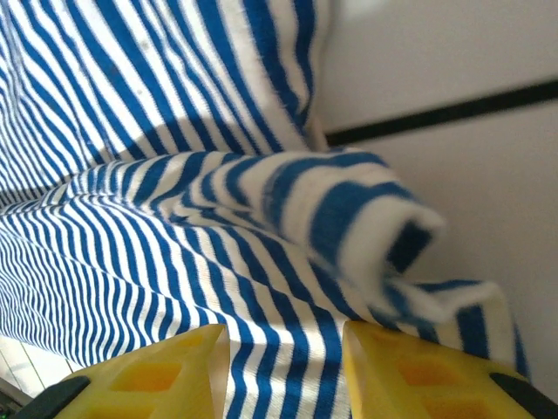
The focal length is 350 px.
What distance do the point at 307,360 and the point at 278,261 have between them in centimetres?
3.5

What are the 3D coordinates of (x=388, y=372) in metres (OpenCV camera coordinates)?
(0.021, 0.030, 0.064)

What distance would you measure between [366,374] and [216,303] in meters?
0.062

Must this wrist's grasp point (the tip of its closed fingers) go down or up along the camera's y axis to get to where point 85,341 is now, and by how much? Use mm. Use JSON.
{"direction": "down", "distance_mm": 45}

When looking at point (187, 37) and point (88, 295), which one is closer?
point (187, 37)

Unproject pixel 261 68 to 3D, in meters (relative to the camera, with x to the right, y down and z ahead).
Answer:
(-0.004, -0.033, 0.077)

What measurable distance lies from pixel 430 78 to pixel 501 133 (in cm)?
1.6

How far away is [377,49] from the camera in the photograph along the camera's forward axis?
0.067 meters

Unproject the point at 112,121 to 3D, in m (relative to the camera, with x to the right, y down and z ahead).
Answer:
(-0.058, -0.032, 0.118)

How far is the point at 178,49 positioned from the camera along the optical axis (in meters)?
0.090

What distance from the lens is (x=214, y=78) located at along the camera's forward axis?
86mm

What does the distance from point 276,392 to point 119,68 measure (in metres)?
0.118

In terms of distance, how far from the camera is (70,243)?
0.552ft

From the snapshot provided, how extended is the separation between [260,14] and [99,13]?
2.33 inches

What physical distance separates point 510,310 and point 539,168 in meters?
0.030

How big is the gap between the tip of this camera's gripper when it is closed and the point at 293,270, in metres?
0.019

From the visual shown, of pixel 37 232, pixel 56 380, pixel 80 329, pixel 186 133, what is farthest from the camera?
pixel 56 380

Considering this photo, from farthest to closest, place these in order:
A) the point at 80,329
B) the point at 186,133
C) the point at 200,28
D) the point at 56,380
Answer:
the point at 56,380 > the point at 80,329 > the point at 186,133 > the point at 200,28

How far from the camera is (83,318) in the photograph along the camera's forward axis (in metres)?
0.200

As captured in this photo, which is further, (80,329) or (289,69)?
(80,329)

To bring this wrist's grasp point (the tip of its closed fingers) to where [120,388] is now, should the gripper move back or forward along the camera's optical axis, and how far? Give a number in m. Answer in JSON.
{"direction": "back", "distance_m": 0.030}

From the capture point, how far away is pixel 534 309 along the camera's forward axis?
6.9cm

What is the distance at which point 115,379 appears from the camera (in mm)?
64

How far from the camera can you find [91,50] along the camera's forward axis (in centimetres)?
11.0

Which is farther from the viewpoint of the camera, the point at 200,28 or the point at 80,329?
the point at 80,329

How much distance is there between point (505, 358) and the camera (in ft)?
0.227

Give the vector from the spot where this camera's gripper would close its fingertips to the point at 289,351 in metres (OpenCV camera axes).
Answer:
(0.001, 0.010, 0.017)
